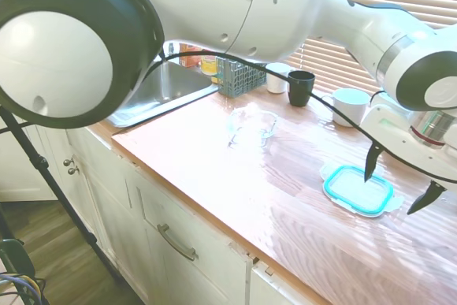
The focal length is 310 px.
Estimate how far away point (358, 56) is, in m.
0.44
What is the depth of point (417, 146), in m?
0.48
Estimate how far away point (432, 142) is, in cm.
45.6
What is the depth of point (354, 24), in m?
0.42
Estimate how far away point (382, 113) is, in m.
0.51
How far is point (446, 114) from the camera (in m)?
0.42
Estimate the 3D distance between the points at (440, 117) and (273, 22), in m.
0.31
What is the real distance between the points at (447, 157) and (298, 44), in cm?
33.3
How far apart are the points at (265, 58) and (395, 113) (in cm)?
31.1
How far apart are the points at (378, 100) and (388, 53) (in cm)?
16.3
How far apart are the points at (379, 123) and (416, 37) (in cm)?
19.4
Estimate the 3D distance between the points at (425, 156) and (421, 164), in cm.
1.6
